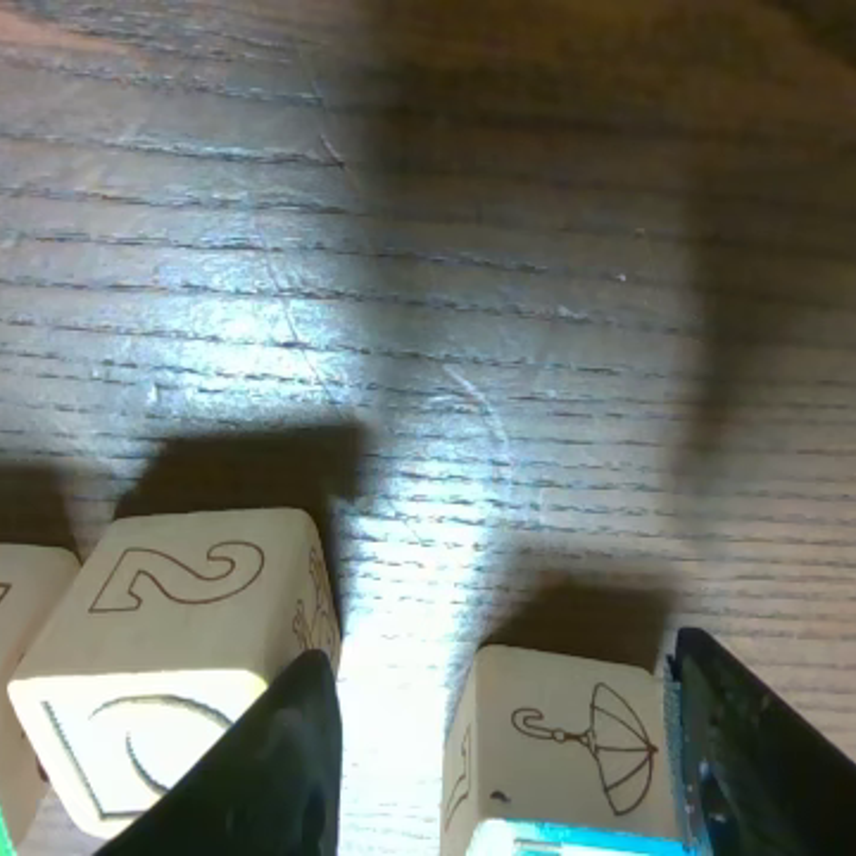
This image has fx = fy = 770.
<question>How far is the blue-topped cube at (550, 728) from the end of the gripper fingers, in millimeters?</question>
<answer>Roughly 19 mm</answer>
